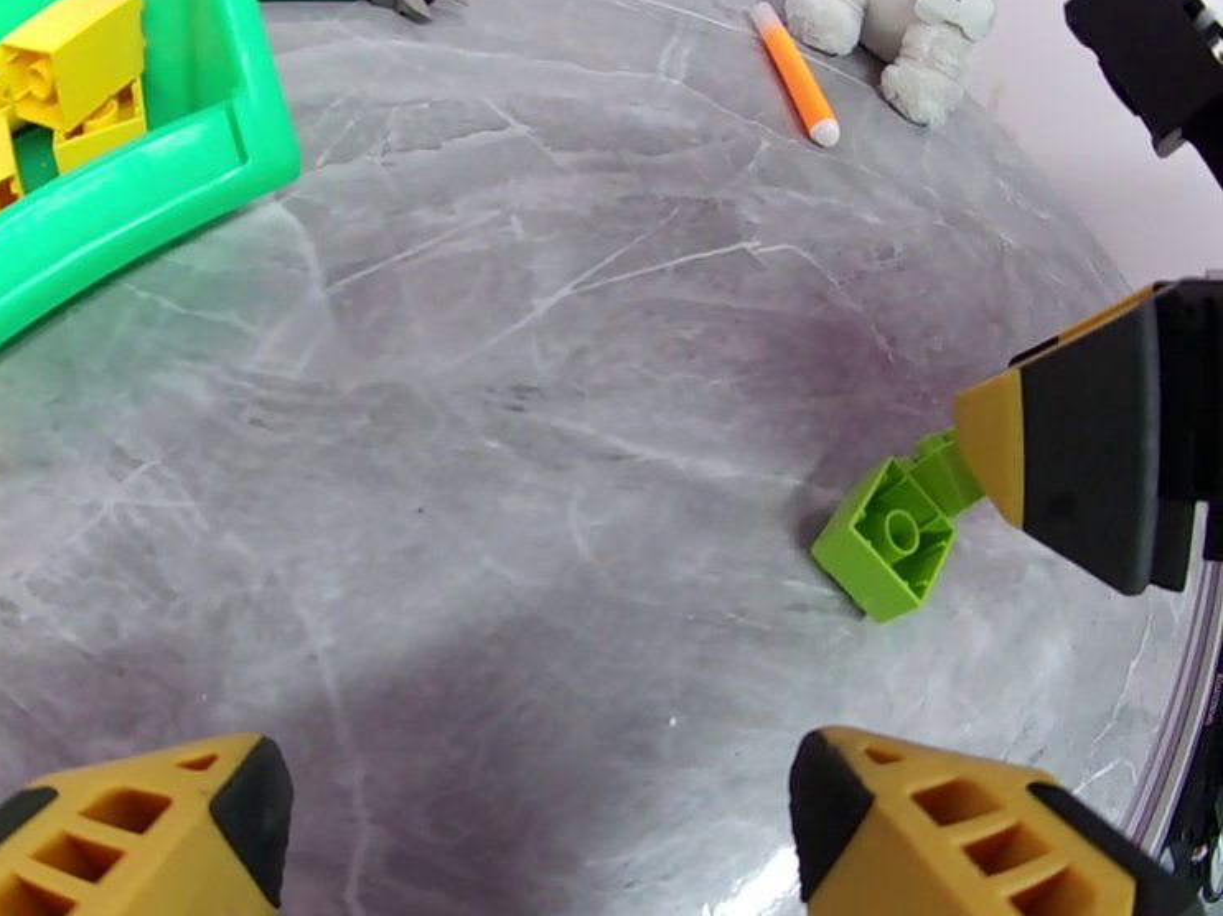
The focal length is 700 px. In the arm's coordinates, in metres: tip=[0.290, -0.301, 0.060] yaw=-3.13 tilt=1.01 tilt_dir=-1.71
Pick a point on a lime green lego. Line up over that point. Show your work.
Lime green lego: at (885, 542)
Going straight down, the gripper lands at: (493, 776)
Gap right in the picture: about 0.099 m
Gap up in the picture: about 0.054 m
Picture right, in the arm's axes = (cos(yaw), sin(yaw)) = (cos(-3.13), sin(-3.13)) = (-1.000, -0.012)
Picture up, in the arm's axes = (-sin(yaw), cos(yaw)) = (0.012, -1.000)
Move = gap right * picture right + gap up * picture up = 0.099 * (-1.000, -0.012) + 0.054 * (0.012, -1.000) = (-0.098, -0.055) m
Goal = tip + move = (0.290, -0.301) + (-0.098, -0.055) = (0.192, -0.356) m
Distance to move = sqrt((-0.098)^2 + (-0.055)^2) = 0.112 m
Lined up already (within 0.02 m)? 0.112 >= 0.02, so no
